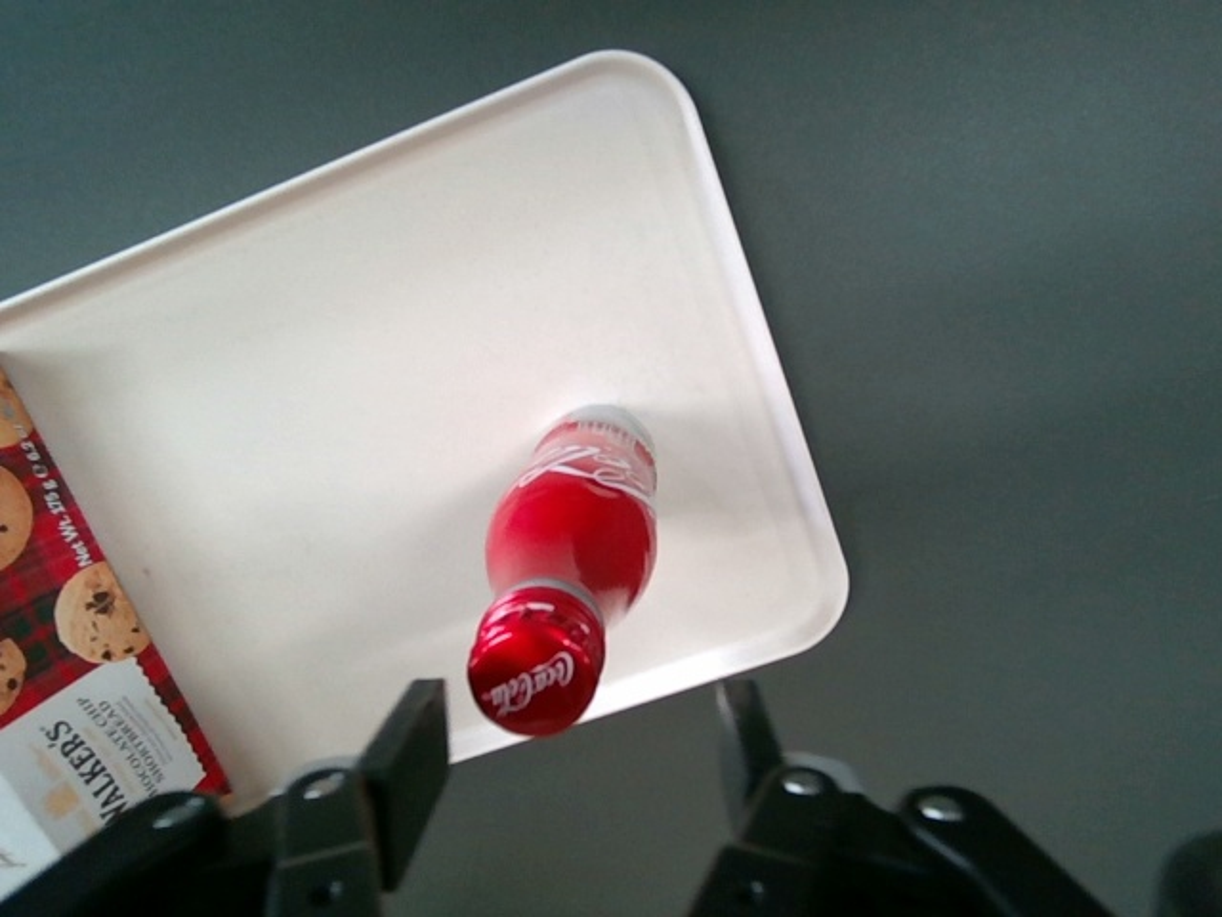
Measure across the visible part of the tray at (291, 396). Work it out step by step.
Physical size ≈ 31.4 cm
Edge pixels: (129, 590), (764, 323)
Size in pixels = sqrt((764 - 129)^2 + (590 - 323)^2) = 689 px
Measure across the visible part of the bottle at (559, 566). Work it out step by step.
Physical size ≈ 4.7 cm
Edge pixels: (488, 533), (633, 602)
Size in pixels = sqrt((633 - 488)^2 + (602 - 533)^2) = 161 px
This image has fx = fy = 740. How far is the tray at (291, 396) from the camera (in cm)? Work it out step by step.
Depth = focal length * physical size / size in pixels = 740 * 31.4 / 689 = 33.7 cm
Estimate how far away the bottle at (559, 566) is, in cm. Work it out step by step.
Depth = focal length * physical size / size in pixels = 740 * 4.7 / 161 = 21.6 cm
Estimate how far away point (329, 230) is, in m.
0.31
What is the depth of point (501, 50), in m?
0.29
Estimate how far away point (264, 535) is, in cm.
33.5
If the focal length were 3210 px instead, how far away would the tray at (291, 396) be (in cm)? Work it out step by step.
Depth = focal length * physical size / size in pixels = 3210 * 31.4 / 689 = 146.3 cm
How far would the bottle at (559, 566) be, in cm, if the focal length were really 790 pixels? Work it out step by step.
Depth = focal length * physical size / size in pixels = 790 * 4.7 / 161 = 23.1 cm
